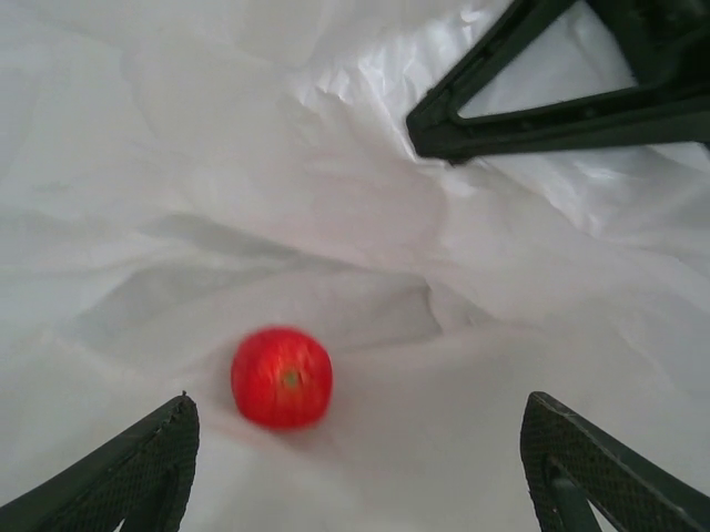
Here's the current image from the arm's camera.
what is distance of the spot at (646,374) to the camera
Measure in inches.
11.8

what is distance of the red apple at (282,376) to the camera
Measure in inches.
8.7

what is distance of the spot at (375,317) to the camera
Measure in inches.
12.3

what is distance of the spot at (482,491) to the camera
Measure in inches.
9.7

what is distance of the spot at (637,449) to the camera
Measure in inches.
10.5

